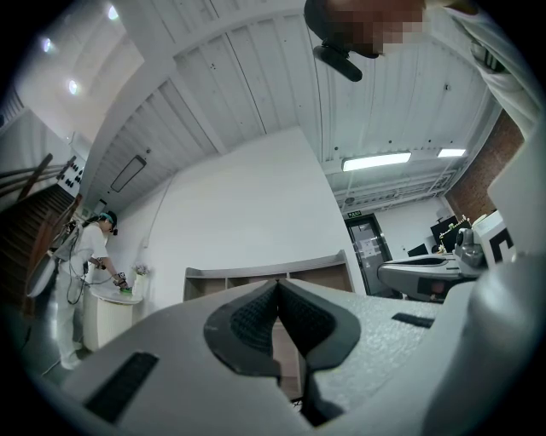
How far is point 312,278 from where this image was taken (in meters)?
0.603

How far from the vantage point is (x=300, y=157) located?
1068mm

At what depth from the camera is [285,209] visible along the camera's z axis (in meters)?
0.847

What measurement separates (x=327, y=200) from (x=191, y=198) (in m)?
1.280

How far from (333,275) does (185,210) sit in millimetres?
1363

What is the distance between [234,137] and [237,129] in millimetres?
125

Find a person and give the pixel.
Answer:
[82,264]

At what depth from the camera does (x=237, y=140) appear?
150.0cm

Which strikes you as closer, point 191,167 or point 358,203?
point 191,167

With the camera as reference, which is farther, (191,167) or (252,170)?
(191,167)

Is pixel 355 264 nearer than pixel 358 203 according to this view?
Yes

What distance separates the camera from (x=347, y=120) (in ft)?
4.352

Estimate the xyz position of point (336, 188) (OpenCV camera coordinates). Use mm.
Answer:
(1251, -578, 2405)

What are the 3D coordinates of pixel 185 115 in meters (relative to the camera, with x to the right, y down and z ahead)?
(-1.038, -1.197, 1.087)

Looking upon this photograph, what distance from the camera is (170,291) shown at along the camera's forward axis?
75.3 cm

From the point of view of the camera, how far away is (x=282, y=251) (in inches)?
28.11

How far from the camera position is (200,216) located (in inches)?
40.63

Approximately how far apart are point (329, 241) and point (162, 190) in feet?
7.438
